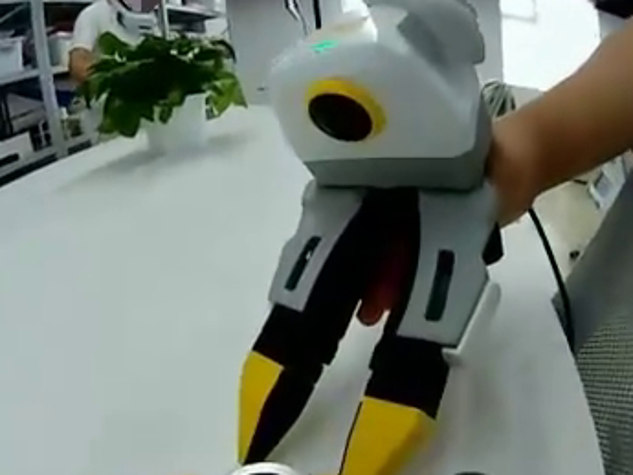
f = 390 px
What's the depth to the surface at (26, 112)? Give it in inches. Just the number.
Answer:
83.1
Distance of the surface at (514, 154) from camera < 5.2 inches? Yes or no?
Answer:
No.
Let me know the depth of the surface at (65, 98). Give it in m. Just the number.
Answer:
2.228
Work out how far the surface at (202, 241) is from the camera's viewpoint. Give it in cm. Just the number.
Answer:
36.0
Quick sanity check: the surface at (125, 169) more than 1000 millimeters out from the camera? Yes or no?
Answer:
No.
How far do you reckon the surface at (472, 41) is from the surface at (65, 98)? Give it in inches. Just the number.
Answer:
115.7
